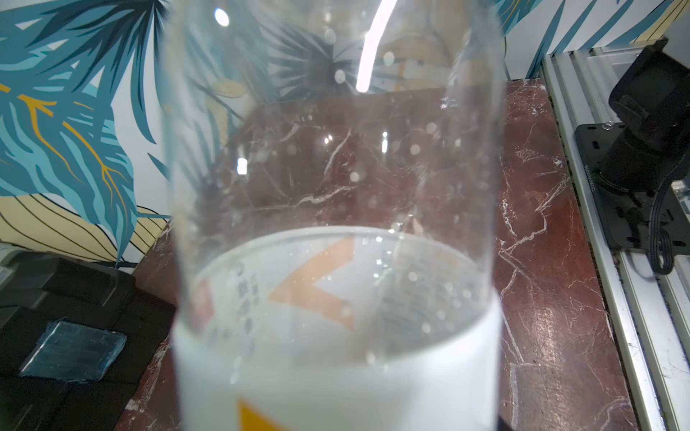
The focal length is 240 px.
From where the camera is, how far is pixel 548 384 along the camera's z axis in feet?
0.774

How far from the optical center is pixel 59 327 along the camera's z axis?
0.249 metres

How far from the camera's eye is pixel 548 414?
0.225 meters

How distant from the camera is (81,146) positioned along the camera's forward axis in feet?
1.360

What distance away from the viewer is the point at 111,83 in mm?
447

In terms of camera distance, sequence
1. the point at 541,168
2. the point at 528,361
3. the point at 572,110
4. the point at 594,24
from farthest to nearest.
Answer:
the point at 594,24 > the point at 572,110 > the point at 541,168 > the point at 528,361

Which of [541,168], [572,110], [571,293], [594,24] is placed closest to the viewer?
[571,293]

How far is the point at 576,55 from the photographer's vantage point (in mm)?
472

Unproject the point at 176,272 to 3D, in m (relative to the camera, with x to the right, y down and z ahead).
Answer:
(-0.303, 0.098, 0.434)

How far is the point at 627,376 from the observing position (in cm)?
22.7

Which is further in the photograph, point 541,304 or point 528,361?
point 541,304

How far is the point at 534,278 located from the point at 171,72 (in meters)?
0.594

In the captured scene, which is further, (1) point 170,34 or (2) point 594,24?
(2) point 594,24

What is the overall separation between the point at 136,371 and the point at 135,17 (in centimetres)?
59.4

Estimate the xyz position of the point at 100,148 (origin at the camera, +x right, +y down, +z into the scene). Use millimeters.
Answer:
(-443, -111, 438)

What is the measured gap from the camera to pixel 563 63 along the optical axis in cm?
47.2

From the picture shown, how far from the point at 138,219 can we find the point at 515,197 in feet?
2.261

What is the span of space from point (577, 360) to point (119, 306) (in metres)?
0.512

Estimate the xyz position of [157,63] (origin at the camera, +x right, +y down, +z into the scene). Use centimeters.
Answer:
(-39.9, -30.0, 51.4)

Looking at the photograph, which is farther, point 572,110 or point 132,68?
point 132,68

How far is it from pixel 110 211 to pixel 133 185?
6.1 centimetres

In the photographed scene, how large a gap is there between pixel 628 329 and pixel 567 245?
0.092 metres

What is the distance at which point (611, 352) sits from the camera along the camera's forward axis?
237 millimetres
